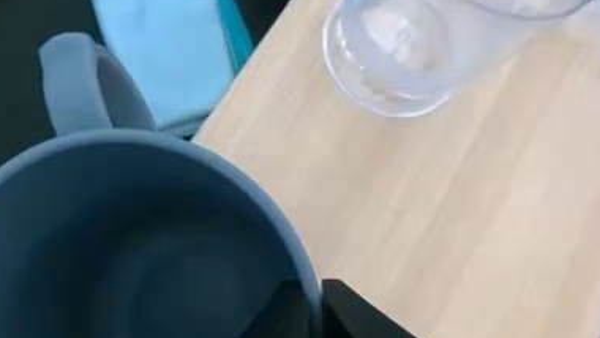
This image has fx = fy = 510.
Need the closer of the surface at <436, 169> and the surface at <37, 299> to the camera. the surface at <37, 299>
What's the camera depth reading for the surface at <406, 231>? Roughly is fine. approx. 229 mm
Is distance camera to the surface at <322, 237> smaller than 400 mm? yes
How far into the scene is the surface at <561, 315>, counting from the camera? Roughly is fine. approx. 236 mm
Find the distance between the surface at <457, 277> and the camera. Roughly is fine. approx. 229 mm
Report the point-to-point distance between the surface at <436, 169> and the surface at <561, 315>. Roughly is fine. approx. 87 mm
